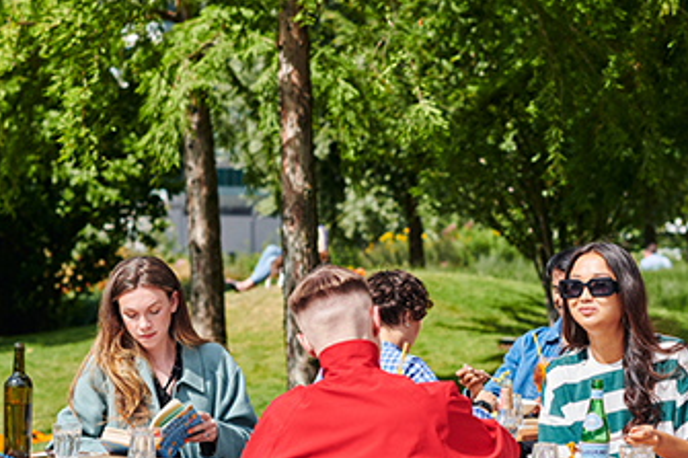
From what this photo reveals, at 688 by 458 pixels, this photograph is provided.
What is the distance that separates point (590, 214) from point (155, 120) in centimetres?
1009

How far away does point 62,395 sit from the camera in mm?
18184

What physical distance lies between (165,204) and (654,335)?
20.9 m

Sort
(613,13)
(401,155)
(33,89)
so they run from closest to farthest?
(613,13), (33,89), (401,155)

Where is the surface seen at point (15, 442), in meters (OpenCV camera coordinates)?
(-1.20, 0.78, 5.08)

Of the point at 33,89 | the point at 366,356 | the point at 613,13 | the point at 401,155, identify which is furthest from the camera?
the point at 401,155

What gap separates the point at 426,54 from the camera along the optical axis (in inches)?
416

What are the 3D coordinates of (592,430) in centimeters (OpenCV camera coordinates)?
(79, 64, 435)

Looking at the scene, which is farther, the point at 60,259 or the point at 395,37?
the point at 60,259

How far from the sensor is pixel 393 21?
10523 millimetres

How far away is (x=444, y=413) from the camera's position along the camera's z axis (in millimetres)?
3500

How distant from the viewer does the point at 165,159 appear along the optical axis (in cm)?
1018

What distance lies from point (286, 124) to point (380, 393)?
7.79m

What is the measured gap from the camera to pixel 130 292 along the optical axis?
518cm

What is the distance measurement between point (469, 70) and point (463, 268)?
559 inches

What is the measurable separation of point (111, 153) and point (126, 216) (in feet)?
9.64

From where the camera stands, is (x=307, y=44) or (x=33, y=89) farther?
(x=33, y=89)

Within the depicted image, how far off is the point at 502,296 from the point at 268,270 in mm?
3971

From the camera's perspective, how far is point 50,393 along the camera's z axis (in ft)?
60.6

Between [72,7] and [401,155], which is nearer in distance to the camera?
[72,7]

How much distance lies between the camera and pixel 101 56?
34.8ft

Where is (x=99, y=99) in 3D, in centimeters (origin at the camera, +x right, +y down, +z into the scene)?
(-186, -98, 1069)

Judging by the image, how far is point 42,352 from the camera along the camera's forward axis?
71.9 feet
